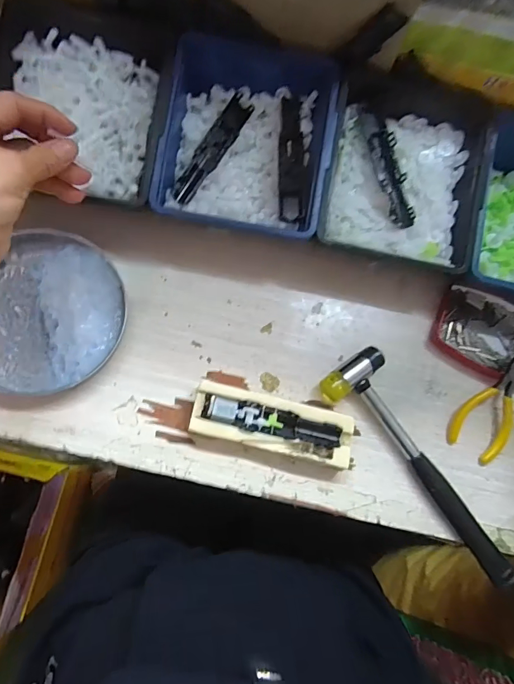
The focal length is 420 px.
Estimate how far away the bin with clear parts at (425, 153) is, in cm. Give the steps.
Endpoints: (428, 75), (388, 256)
Actual size ≈ 17.5 cm
Size in pixels = √((428 - 388)² + (256 - 75)²) = 185 px
Distance from the camera = focal length × actual size / size in pixels = 420 × 17.5 / 185 = 39.7 cm
